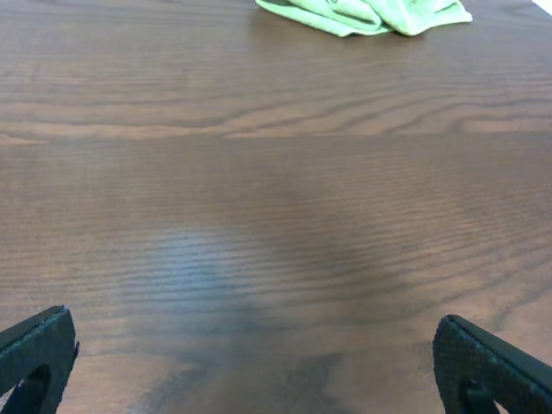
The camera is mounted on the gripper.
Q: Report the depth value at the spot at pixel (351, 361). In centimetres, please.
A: 21.3 centimetres
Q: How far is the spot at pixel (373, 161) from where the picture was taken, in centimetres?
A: 31.6 centimetres
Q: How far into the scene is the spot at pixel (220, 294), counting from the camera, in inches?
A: 8.9 inches
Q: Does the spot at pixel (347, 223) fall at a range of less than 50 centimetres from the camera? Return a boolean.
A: true
